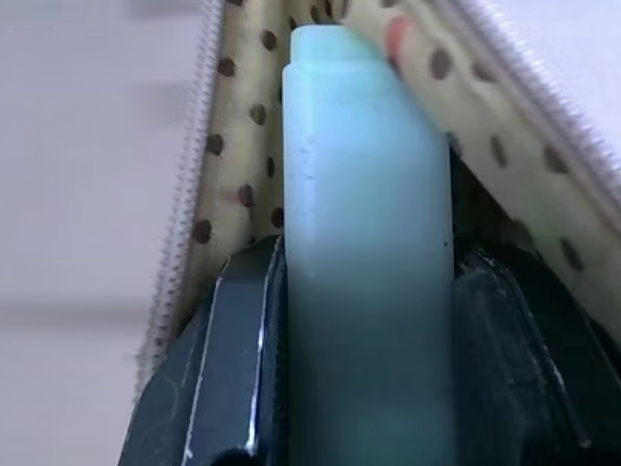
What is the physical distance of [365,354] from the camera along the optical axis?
79 millimetres

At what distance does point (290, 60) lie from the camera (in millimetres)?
98

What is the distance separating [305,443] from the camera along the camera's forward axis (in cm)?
7.8

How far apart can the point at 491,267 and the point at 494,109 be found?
2.0 centimetres

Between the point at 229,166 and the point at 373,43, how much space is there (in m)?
0.028

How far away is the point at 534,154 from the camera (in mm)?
74

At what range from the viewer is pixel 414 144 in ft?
0.267

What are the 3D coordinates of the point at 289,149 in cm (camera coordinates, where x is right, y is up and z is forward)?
(-0.3, 1.2, 8.4)

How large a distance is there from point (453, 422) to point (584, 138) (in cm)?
3.9

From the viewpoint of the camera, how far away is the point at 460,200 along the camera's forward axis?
0.286ft

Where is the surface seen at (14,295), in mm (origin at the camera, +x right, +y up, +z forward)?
(-82, -17, 168)

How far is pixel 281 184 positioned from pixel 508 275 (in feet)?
0.130

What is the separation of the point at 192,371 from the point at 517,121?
4.8 centimetres

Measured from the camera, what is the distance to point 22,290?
16.9cm

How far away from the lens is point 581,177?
2.73 inches

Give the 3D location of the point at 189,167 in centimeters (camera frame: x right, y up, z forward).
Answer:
(-1.8, 1.0, 8.8)

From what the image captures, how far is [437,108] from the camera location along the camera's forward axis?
0.269 feet
